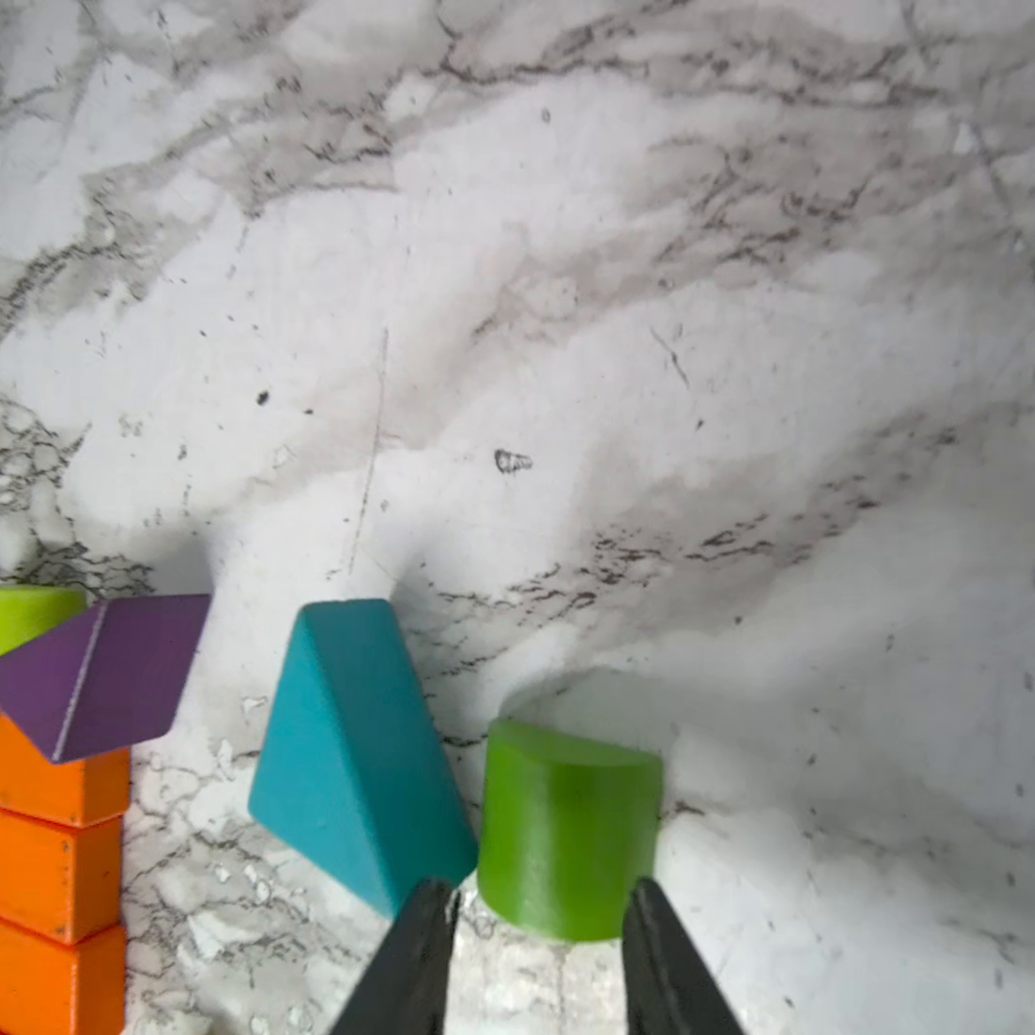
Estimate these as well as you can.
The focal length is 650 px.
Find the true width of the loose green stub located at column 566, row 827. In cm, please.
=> That'd be about 3.3 centimeters.
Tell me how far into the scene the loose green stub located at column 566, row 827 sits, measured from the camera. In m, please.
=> I'd estimate 0.115 meters.
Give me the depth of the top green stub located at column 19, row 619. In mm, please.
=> About 185 millimeters.
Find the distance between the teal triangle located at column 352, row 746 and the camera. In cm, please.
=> Approximately 12.0 centimeters.
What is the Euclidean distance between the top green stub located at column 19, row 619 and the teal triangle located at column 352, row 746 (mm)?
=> Close to 133 millimeters.
